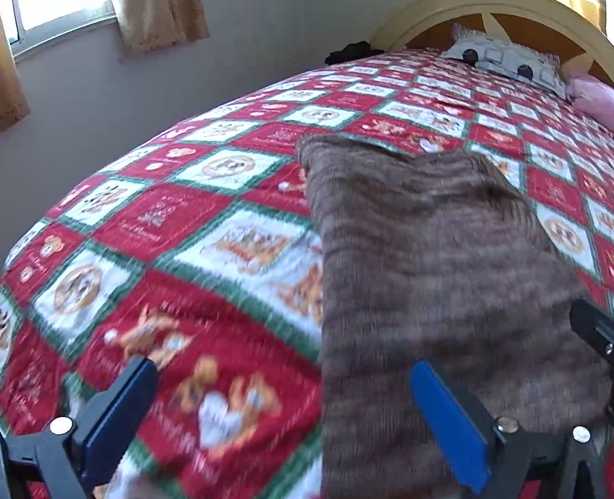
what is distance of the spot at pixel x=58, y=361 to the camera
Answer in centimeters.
14.5
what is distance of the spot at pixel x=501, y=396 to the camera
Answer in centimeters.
11.3
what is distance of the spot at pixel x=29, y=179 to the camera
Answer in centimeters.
71.9
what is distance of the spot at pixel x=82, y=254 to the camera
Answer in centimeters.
21.2
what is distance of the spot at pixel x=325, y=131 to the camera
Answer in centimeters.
36.5
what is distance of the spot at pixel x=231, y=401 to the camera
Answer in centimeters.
13.4
